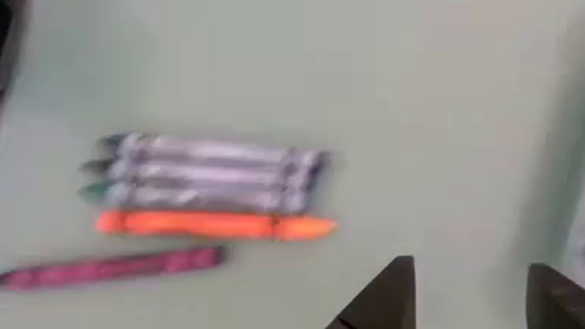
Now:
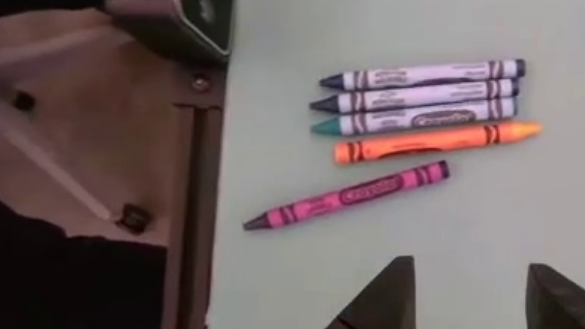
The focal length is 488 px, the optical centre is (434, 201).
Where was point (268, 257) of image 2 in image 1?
[5, 321]
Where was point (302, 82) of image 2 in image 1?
[80, 138]
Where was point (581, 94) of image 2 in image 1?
[383, 199]
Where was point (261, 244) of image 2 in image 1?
out of view
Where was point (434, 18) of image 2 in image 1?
[241, 91]
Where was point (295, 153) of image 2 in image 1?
[59, 212]
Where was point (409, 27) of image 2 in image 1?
[211, 96]
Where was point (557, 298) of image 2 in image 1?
on the gripper
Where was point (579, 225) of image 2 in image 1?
out of view
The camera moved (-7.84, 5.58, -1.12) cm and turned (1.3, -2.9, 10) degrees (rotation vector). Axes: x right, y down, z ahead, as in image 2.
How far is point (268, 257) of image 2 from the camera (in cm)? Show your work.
Same point in image 1: (5, 321)
Lens distortion: too large to triangulate
Depth by eye ~ 20.9 cm
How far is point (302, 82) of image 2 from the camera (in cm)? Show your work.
Same point in image 1: (80, 138)
Lens distortion: small
Corrected for the turn = (80, 138) rotated by (-1.3, 2.9, -10) degrees = (112, 209)
Disparity in x = 112 - 302 = -190 px
Pixels from centre = 112 - 434 = -322 px
Depth = (focal length * move right - pixels from centre * move ahead) / disparity = (488 * (-7.84) - (-322) * (-1.12)) / (-190) = (-3825.92 - 360.64) / (-190) = -4186.56 / (-190) = 22.0 cm
